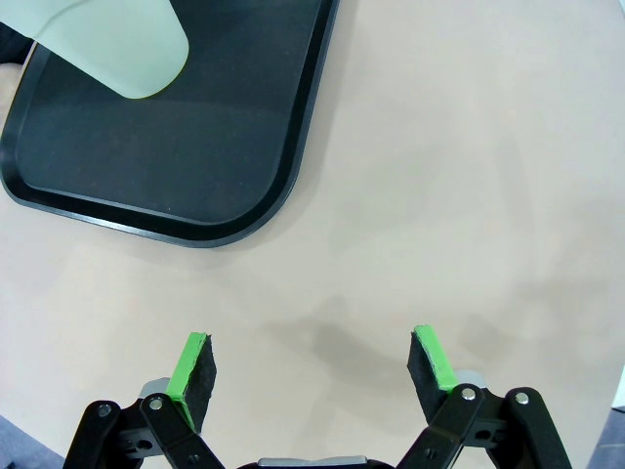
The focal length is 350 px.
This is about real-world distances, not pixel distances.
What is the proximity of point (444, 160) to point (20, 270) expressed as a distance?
0.329 m

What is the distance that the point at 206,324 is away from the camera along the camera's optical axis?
208mm

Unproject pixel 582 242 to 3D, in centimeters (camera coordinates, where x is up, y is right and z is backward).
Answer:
(-0.2, 19.6, -20.4)

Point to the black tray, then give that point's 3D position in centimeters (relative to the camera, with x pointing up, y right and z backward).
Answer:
(195,138), at (6.6, -7.5, -21.3)

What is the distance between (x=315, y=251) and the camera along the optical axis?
208 mm

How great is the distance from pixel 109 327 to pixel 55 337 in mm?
58

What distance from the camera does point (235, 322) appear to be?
8.17 inches

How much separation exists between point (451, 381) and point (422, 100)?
0.590 ft

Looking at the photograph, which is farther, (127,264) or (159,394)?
(127,264)

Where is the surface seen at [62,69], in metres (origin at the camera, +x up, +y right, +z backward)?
(0.144, -0.211, -0.221)

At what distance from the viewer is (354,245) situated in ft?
0.681

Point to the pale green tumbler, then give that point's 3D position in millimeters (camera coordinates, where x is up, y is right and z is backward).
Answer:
[123, 43], at (106, -101, -150)

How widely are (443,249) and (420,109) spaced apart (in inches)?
3.57

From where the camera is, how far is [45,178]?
0.217 meters

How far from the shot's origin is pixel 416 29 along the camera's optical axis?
21.5 cm

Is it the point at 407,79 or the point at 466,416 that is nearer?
the point at 466,416

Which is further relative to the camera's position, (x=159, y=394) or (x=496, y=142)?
(x=496, y=142)

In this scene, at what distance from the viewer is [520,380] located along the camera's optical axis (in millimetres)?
200

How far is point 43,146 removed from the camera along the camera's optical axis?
21.9 centimetres
